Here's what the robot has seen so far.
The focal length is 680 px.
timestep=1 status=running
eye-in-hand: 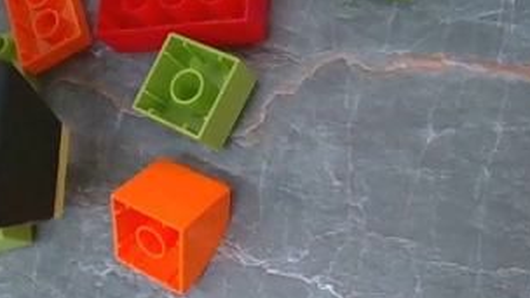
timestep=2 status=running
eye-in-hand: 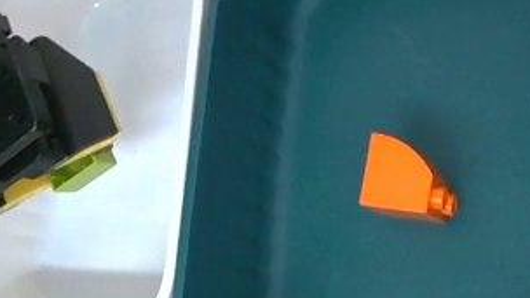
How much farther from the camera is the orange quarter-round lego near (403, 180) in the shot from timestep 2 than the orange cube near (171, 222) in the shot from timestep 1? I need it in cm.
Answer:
5.7 centimetres
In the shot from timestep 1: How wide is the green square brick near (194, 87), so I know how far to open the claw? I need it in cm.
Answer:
3.7 centimetres
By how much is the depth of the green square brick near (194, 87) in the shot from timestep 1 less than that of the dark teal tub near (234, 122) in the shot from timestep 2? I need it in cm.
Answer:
7.4 centimetres
